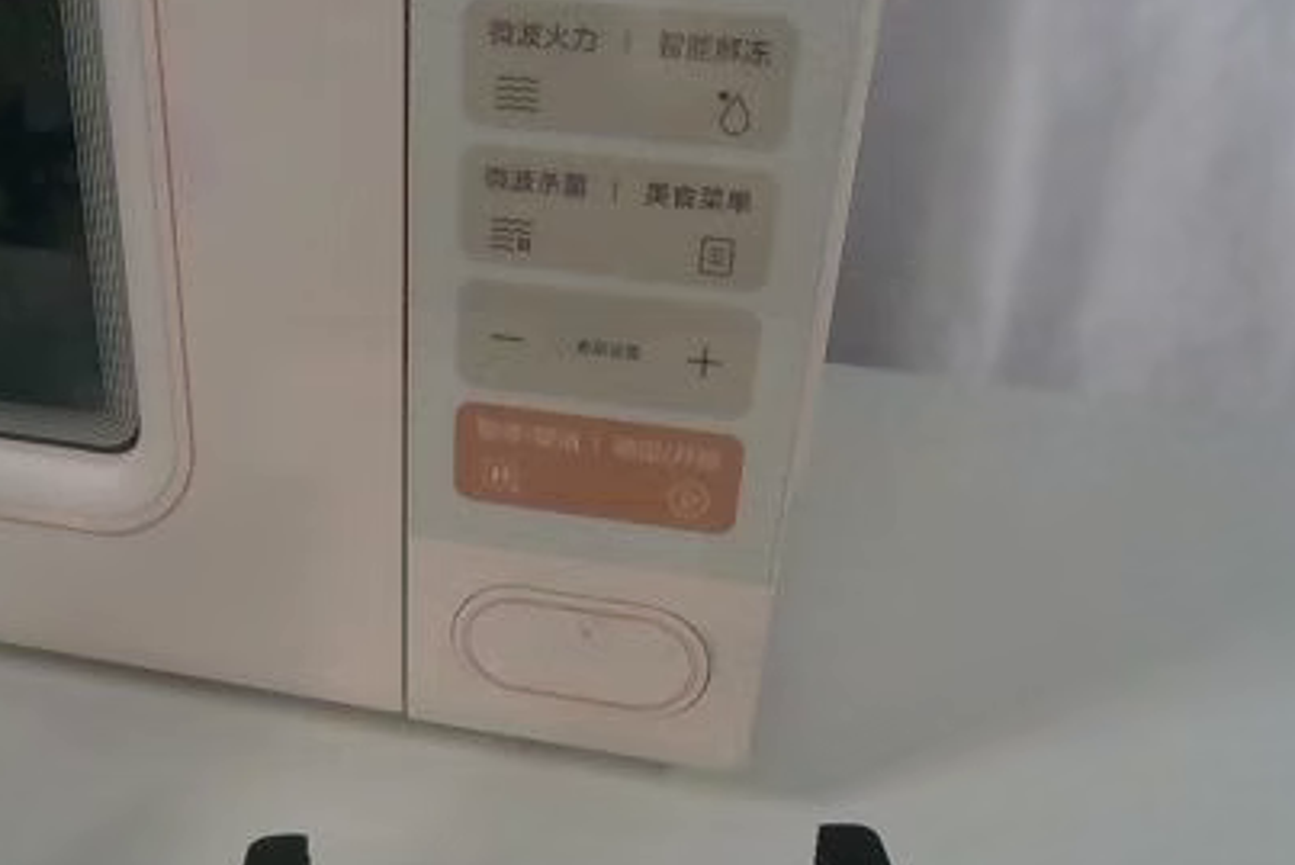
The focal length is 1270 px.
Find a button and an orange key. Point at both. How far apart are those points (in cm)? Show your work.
Button: at (583, 647), depth ~ 28.0 cm
Orange key: at (596, 464), depth ~ 25.8 cm
Difference in the image plane ~ 4.1 cm
Depth difference = 28.0 - 25.8 = 2.2 cm
Total distance = sqrt(difference in the image plane**2 + depth difference**2) = sqrt(4.1**2 + 2.2**2) = 4.7 cm
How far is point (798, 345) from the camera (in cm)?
23.9
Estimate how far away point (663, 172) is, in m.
0.23
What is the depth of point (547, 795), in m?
0.30
